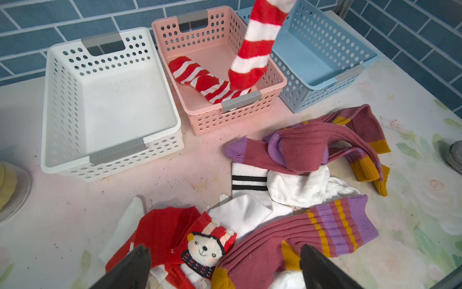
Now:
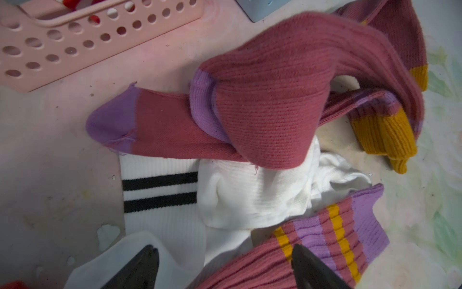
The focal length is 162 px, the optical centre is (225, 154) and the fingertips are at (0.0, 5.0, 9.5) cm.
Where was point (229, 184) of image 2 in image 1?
[283, 183]
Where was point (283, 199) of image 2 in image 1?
[310, 192]
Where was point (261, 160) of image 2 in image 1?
[300, 167]
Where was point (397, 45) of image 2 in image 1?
[369, 129]
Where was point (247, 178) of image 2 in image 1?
[291, 182]
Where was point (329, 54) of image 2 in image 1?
[324, 132]
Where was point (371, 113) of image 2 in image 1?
[357, 159]
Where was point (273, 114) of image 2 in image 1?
[305, 149]
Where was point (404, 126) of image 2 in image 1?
[370, 164]
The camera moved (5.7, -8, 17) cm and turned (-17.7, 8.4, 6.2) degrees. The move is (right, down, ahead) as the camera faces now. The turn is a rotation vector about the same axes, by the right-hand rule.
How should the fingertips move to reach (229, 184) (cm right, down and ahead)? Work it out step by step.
Match in image 1: (283, 183)
Lens distortion: small
With the camera's turn undone = (283, 183) rotated by (17.7, -8.4, -6.2) degrees = (257, 127)
Shift in y = 127 - 184 = -57 px
Pixels from centre = 127 - 154 = -27 px
Depth = (focal length × move down - pixels from centre × move ahead) / shift = (162 × (-8) - (-27) × 17) / (-57) = (-1296 - (-459)) / (-57) = -837 / (-57) = 14.7 cm
Right of the camera ≈ 0.3 cm
Down from the camera ≈ 2.5 cm
From the fingertips = (right, down, depth) - fingertips = (0.3, 2.5, 14.7) - (0.0, 5.0, 9.5) = (0.3, -2.5, 5.2) cm
Would closing now pinch that exact spot? no
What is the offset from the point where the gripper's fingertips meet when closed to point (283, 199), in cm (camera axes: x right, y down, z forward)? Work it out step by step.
Match in image 1: (310, 192)
Lens distortion: small
With the camera's turn undone = (310, 192) rotated by (17.7, -8.4, -6.2) degrees = (281, 133)
Shift in y = 133 - 199 = -66 px
Pixels from centre = 133 - 154 = -21 px
Depth = (focal length × move down - pixels from centre × move ahead) / shift = (162 × (-8) - (-21) × 17) / (-66) = (-1296 - (-357)) / (-66) = -939 / (-66) = 14.2 cm
Right of the camera ≈ 5.1 cm
Down from the camera ≈ 3.7 cm
From the fingertips = (right, down, depth) - fingertips = (5.1, 3.7, 14.2) - (0.0, 5.0, 9.5) = (5.1, -1.3, 4.7) cm
Would closing now pinch that exact spot? no
